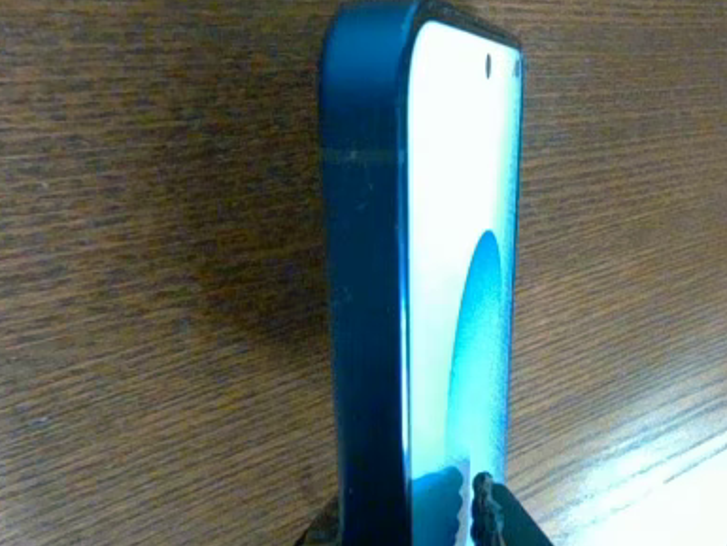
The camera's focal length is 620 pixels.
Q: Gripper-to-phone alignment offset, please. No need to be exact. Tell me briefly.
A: Approximately 0 cm to the right and 3 cm up.
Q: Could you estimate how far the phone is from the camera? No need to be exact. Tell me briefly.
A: 7 cm.
